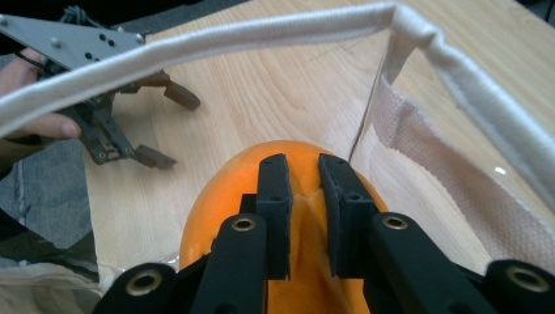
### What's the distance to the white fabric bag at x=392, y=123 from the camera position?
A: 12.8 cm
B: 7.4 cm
A: 12.8 cm

